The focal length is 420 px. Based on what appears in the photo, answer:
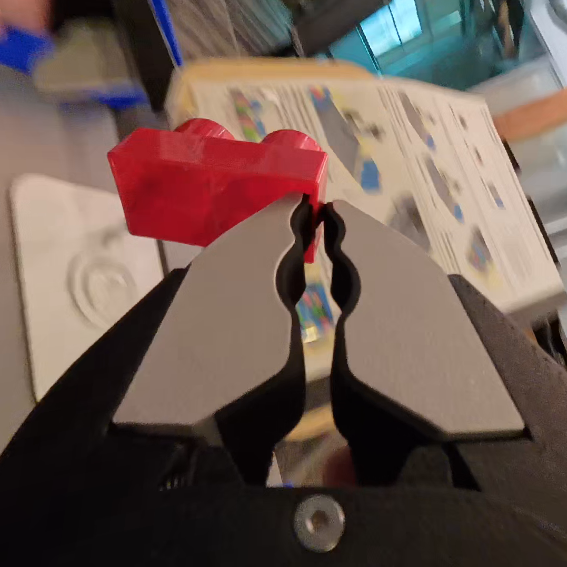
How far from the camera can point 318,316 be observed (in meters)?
0.356

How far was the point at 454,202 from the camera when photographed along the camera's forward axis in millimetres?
439

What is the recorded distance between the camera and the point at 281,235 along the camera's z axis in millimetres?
107

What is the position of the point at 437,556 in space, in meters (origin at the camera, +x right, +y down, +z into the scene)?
(0.018, 0.030, 0.051)

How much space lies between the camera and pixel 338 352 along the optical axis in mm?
79

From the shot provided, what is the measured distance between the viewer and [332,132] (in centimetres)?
40.0

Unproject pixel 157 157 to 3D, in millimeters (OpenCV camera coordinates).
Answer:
(-36, -39, 122)

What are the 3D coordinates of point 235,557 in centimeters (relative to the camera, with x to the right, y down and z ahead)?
(-0.5, 2.9, 5.3)

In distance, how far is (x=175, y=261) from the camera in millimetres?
565

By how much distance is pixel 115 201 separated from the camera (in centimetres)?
49.1

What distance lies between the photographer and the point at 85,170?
0.471 metres

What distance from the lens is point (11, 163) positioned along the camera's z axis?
1.298 ft
